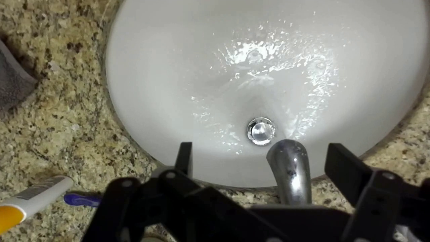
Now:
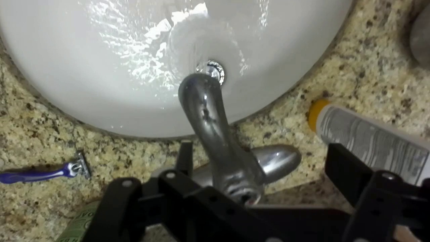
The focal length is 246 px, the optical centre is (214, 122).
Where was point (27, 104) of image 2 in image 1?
[114, 135]
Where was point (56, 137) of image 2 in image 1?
[130, 169]
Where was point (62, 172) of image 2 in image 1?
hidden
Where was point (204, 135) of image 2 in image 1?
[288, 192]
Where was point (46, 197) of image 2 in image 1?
hidden
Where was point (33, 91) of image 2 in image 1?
[120, 124]
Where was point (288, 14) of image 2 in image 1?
[361, 99]
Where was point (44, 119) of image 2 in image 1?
[124, 150]
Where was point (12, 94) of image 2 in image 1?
[104, 124]
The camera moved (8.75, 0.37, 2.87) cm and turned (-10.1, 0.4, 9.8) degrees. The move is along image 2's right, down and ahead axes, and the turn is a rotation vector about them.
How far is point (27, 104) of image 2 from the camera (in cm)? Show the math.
In image 1: (114, 135)
Lens distortion: small
Without the rotation = (114, 135) rotated by (10.1, -0.4, -9.8) degrees = (112, 109)
Shift in x = 112 − 27 = 85 px
Pixels from centre = 112 − 214 = -102 px
Depth = (focal length × move right − pixels from centre × move ahead) ÷ shift = (246 × 8.75 − (-102) × 2.87) ÷ 85 = (2152.5 − (-292.74)) ÷ 85 = 2445.24 ÷ 85 = 28.8 cm
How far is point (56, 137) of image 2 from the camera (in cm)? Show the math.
In image 1: (130, 169)
Lens distortion: small
Without the rotation = (130, 169) rotated by (10.1, -0.4, -9.8) degrees = (135, 139)
Shift in x = 135 − 56 = 79 px
Pixels from centre = 135 − 214 = -79 px
Depth = (focal length × move right − pixels from centre × move ahead) ÷ shift = (246 × 8.75 − (-79) × 2.87) ÷ 79 = (2152.5 − (-226.73)) ÷ 79 = 2379.23 ÷ 79 = 30.1 cm
